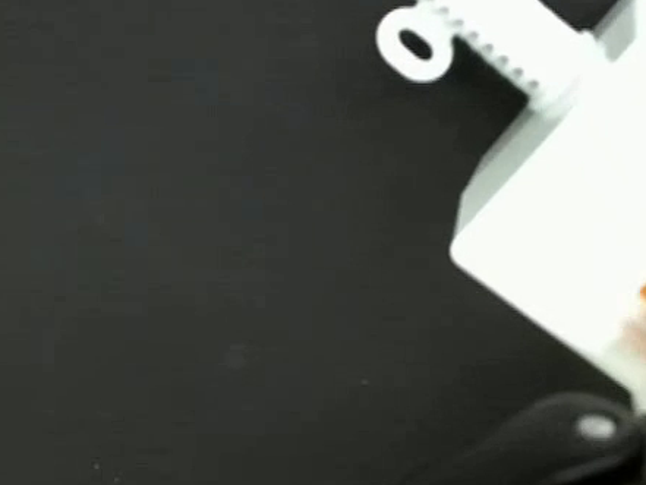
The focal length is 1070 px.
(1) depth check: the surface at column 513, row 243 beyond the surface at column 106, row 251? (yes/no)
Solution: no
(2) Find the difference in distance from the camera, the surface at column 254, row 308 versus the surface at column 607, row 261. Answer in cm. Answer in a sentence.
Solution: Relative to the surface at column 607, row 261, the surface at column 254, row 308 is further back by 6.9 cm.
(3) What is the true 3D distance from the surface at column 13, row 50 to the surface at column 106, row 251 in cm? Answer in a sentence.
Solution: The straight-line distance between the surface at column 13, row 50 and the surface at column 106, row 251 is 4.4 cm.
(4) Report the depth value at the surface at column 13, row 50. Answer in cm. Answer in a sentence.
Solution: Looking through the camera, the surface at column 13, row 50 is about 22.0 cm away.
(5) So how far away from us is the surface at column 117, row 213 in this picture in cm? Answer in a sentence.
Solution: The z-distance from the camera to the surface at column 117, row 213 is 23.1 cm.
